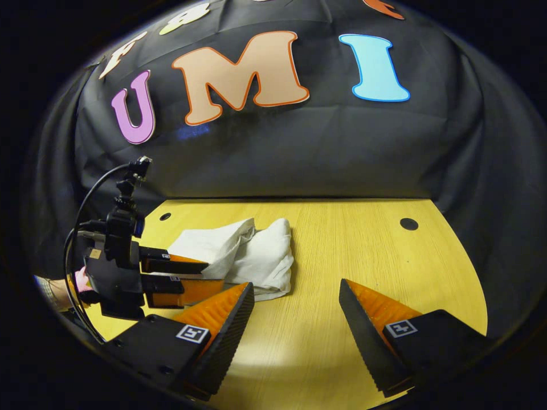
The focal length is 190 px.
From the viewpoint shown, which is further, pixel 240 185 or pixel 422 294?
pixel 240 185

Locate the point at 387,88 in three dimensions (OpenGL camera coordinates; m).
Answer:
(0.292, 0.364, -0.318)

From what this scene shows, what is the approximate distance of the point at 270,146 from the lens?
1.734 ft

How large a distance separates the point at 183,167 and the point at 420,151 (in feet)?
2.714

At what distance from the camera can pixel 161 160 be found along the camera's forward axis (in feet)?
2.083

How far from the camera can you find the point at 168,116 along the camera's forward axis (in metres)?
0.490

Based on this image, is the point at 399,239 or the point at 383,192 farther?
the point at 383,192

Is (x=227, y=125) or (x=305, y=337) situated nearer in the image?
(x=305, y=337)

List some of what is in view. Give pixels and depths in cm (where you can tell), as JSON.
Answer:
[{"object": "cable", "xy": [82, 205]}, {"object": "trousers", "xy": [253, 256]}, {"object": "table", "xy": [361, 256], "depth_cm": 36.9}, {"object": "black cloth wall", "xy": [298, 154], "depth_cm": 52.1}]

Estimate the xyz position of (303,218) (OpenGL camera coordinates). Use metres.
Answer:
(0.093, -0.047, -0.549)

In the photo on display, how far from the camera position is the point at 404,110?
336 millimetres

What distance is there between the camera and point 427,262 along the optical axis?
0.939ft

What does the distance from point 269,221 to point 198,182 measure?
1.148ft

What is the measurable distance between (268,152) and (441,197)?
624 mm

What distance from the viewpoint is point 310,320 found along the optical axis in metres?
0.259

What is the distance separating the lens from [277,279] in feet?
1.011

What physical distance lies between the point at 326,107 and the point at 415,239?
1.544ft

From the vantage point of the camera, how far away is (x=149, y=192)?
781 mm
